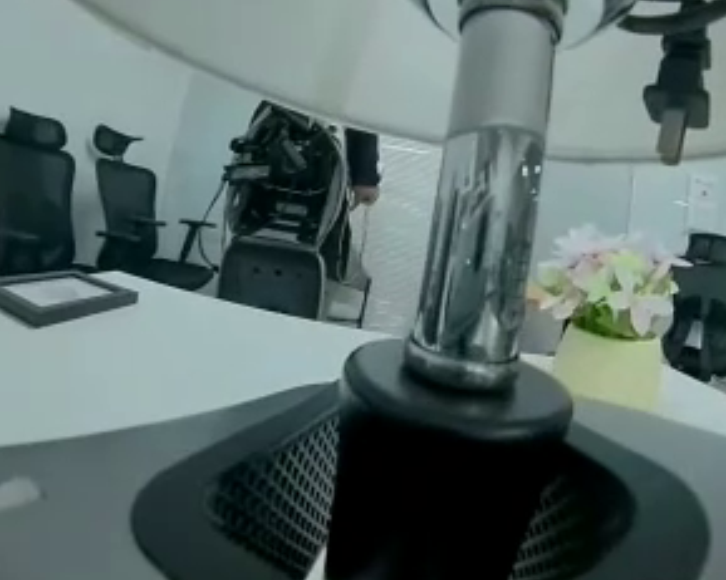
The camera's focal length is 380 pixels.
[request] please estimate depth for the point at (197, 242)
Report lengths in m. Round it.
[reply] 2.44m
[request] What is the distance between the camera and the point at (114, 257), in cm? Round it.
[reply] 193cm
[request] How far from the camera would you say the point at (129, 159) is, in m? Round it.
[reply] 2.20m
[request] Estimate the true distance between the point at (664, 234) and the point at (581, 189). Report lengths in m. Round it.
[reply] 0.71m
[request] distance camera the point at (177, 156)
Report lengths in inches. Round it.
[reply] 99in
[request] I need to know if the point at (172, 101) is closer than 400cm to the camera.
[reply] Yes
